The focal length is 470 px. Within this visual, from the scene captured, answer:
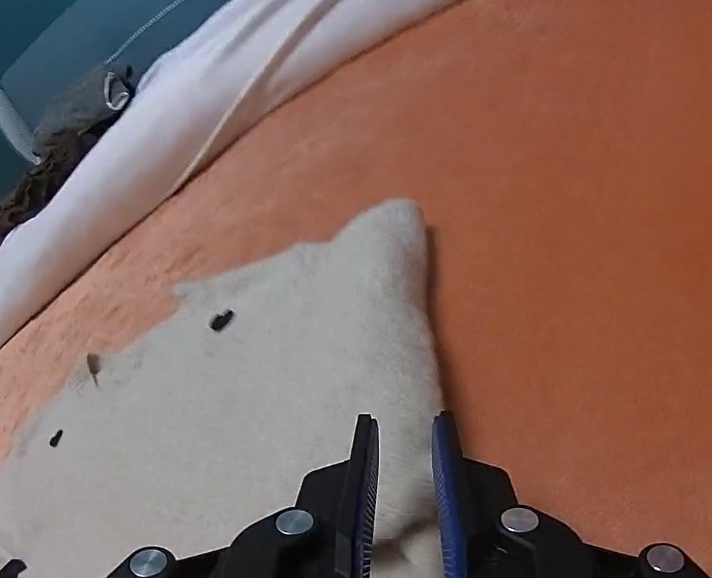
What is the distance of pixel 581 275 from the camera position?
195mm

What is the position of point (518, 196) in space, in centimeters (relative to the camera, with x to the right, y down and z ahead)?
(9.2, -5.4, 25.7)

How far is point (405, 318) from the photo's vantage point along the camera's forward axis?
19.2cm

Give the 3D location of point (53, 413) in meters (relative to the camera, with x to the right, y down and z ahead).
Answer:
(-0.300, 0.115, 0.386)

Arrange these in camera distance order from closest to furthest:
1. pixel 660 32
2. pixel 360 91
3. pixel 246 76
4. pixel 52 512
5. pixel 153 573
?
pixel 153 573 → pixel 52 512 → pixel 660 32 → pixel 360 91 → pixel 246 76

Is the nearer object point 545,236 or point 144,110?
point 545,236

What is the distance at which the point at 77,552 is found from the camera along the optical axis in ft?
0.77

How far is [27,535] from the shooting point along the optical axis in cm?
28.0

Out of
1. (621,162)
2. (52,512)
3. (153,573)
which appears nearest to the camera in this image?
(153,573)

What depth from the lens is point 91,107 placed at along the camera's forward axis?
106.6cm

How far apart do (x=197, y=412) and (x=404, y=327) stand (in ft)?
0.47

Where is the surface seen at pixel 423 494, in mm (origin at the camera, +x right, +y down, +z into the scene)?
(19, 61, 132)

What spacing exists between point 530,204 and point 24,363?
2.457ft

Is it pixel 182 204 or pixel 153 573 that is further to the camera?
pixel 182 204

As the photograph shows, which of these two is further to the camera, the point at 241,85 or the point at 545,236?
the point at 241,85

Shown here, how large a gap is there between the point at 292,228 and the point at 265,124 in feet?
1.26

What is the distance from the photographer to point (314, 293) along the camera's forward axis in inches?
10.03

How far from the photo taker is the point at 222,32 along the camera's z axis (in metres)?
0.73

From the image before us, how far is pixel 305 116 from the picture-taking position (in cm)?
60.6

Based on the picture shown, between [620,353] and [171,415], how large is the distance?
249 mm

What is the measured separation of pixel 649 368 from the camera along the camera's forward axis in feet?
0.48

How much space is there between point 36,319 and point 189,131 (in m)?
0.46

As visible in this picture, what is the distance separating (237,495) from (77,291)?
2.103ft
